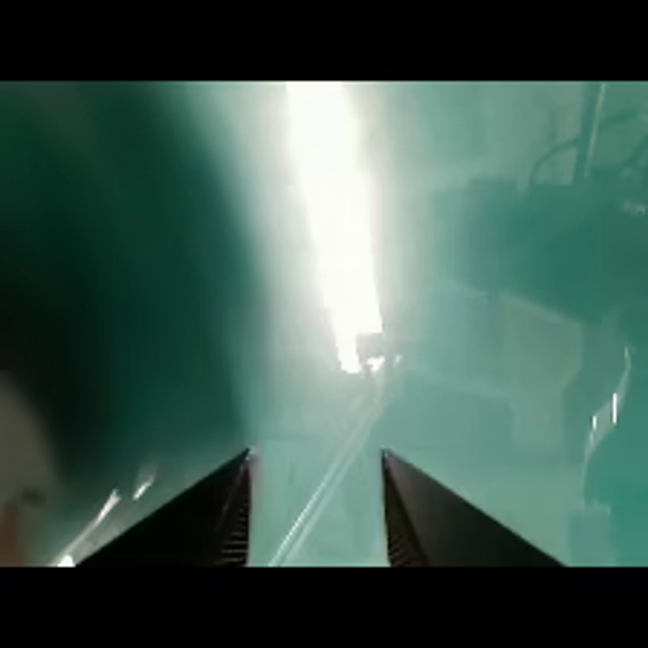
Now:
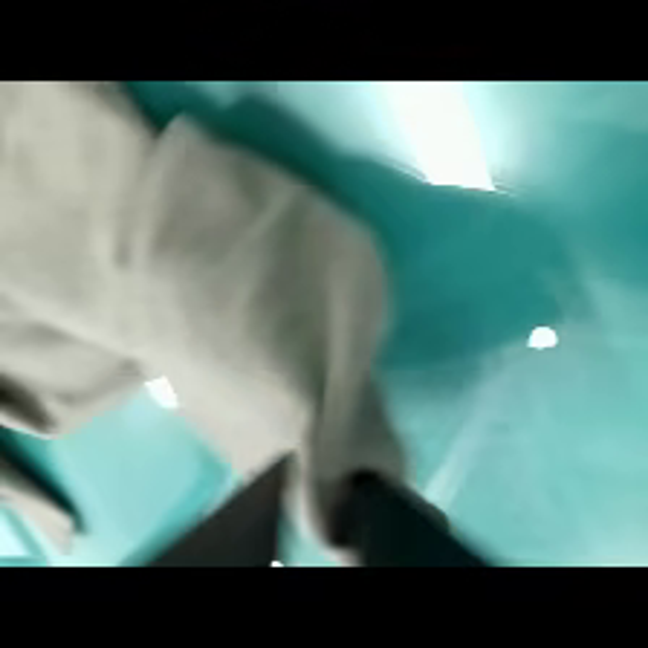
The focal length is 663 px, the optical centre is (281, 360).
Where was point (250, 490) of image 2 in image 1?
on the gripper
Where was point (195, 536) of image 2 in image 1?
on the gripper
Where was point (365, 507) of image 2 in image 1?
on the gripper
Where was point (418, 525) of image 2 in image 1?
on the gripper
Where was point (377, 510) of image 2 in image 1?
on the gripper
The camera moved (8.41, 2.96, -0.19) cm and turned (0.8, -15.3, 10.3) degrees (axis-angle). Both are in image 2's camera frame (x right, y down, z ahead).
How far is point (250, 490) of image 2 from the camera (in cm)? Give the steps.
Match in image 1: it moves with the camera, so can't triangulate
Depth by eye ≈ 13.9 cm
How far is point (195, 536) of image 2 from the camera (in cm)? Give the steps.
Match in image 1: it moves with the camera, so can't triangulate
Depth by eye ≈ 11.7 cm
